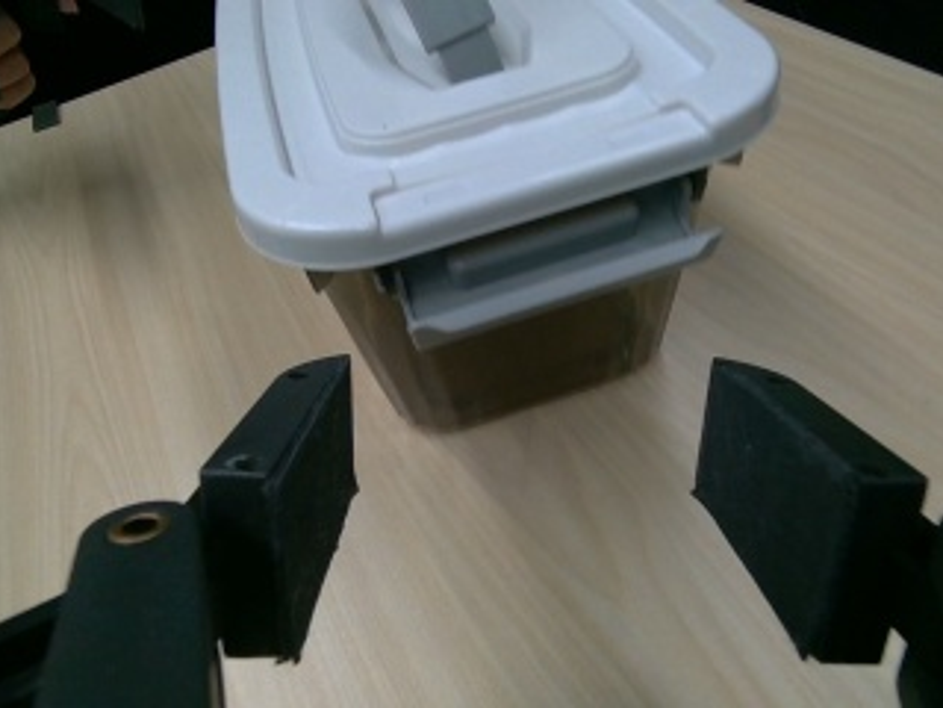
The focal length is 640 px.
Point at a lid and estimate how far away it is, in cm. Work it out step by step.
Position in the image: (393, 157)
Endpoints: (225, 135), (752, 135)
Size in pixels = 752 - 225 = 527 px
Actual size ≈ 15.7 cm
Distance = focal length * actual size / size in pixels = 640 * 15.7 / 527 = 19.1 cm
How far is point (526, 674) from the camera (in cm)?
21.4
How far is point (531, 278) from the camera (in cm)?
18.7
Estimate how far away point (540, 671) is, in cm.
21.4
